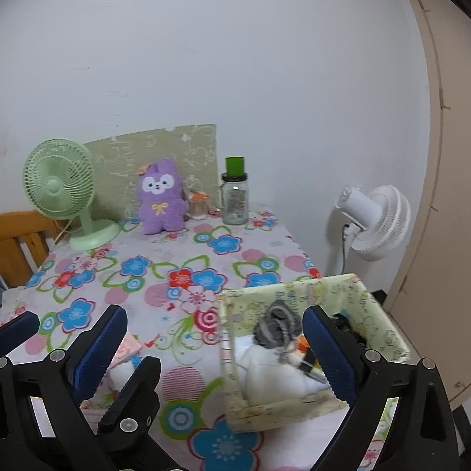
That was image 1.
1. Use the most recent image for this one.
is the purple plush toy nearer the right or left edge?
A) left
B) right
A
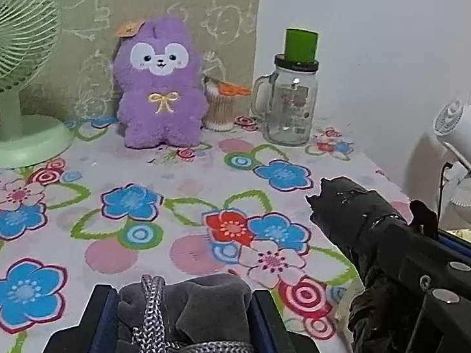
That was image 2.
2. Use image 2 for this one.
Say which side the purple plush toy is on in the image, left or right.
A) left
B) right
A
